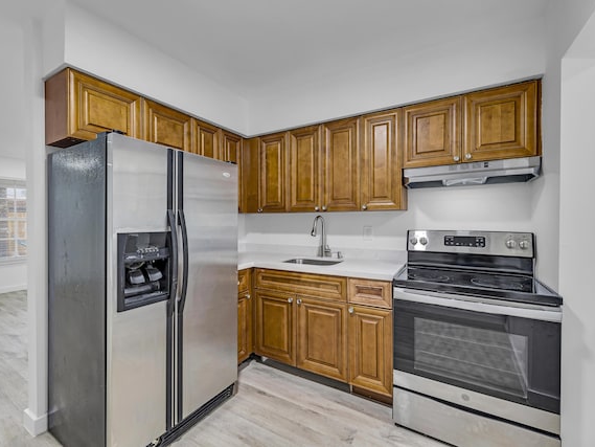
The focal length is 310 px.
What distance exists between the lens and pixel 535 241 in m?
2.13

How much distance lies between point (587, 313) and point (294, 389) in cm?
186

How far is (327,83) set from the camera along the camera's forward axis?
8.92 feet

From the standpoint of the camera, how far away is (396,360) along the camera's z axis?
198cm

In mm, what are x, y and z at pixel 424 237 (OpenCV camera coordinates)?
(1000, 107, 2492)

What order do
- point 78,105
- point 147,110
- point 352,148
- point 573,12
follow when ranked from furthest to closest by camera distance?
point 352,148, point 147,110, point 78,105, point 573,12

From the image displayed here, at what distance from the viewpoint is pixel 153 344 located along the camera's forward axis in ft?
5.42

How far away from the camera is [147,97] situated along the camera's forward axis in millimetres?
2195

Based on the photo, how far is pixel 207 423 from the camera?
1.98 metres

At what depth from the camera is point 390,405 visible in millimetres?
2193

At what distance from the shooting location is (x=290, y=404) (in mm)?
2195

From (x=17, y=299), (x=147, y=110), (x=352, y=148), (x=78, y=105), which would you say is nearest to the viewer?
(x=78, y=105)

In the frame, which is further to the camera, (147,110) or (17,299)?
(17,299)

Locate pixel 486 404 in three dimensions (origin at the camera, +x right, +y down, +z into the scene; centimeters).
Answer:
(103, 98, 172)

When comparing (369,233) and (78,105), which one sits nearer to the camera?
(78,105)

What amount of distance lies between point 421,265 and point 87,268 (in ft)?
7.42

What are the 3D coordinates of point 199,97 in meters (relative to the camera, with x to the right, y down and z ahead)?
(-0.84, -1.07, 2.61)

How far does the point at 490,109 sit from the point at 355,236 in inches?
55.8

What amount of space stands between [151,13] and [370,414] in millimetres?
2930

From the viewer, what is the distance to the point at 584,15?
140cm

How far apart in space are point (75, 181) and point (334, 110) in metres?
1.97

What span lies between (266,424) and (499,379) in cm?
139

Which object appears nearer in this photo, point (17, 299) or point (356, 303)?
point (356, 303)
